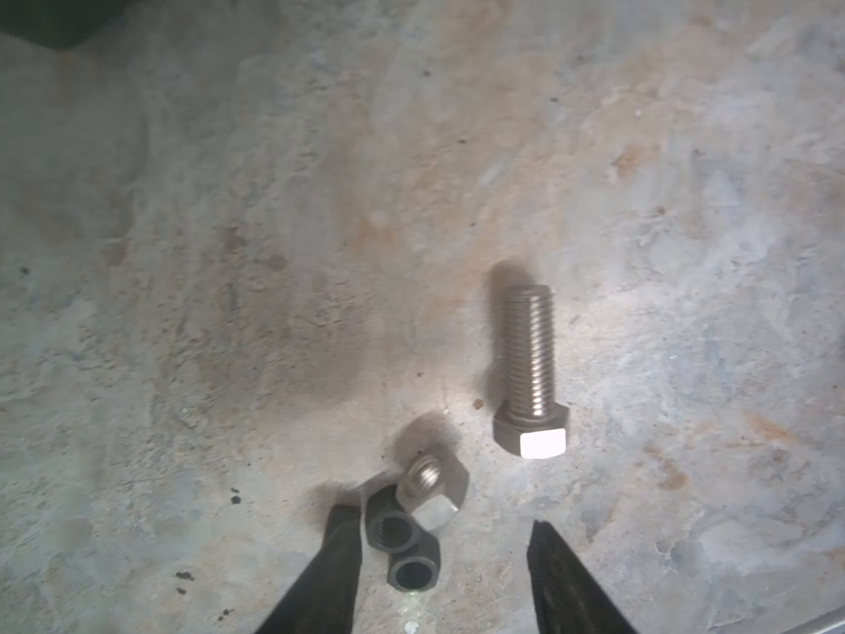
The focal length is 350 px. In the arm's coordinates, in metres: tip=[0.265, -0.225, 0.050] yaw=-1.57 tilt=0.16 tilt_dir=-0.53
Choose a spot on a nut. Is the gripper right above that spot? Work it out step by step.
Nut: at (437, 478)
Spot straight below the gripper: (433, 437)
Error right in the image ≈ 0.001 m
Error up in the image ≈ -0.010 m
Image right, in the arm's axes = (cos(yaw), sin(yaw)) = (cos(-1.57), sin(-1.57)) = (0.001, -1.000)
Image up, in the arm's axes = (-sin(yaw), cos(yaw)) = (1.000, 0.001)
Move = error right · image right + error up · image up = 0.001 · (0.001, -1.000) + (-0.010) · (1.000, 0.001) = (-0.010, -0.001) m
New position = tip + move = (0.265, -0.225) + (-0.010, -0.001) = (0.255, -0.226) m
Distance to move = √((-0.010)² + (-0.001)²) = 0.010 m
Lined up (within 0.02 m)? 0.010 < 0.02, so yes
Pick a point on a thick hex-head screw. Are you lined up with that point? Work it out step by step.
Thick hex-head screw: at (532, 419)
Spot straight below the gripper: (433, 437)
Error right in the image ≈ 0.033 m
Error up in the image ≈ 0.014 m
Image right, in the arm's axes = (cos(yaw), sin(yaw)) = (cos(-1.57), sin(-1.57)) = (0.001, -1.000)
Image up, in the arm's axes = (-sin(yaw), cos(yaw)) = (1.000, 0.001)
Move = error right · image right + error up · image up = 0.033 · (0.001, -1.000) + 0.014 · (1.000, 0.001) = (0.014, -0.033) m
New position = tip + move = (0.265, -0.225) + (0.014, -0.033) = (0.279, -0.258) m
Distance to move = √(0.014² + (-0.033)²) = 0.036 m
Lined up (within 0.02 m)? 0.036 ≥ 0.02, so no
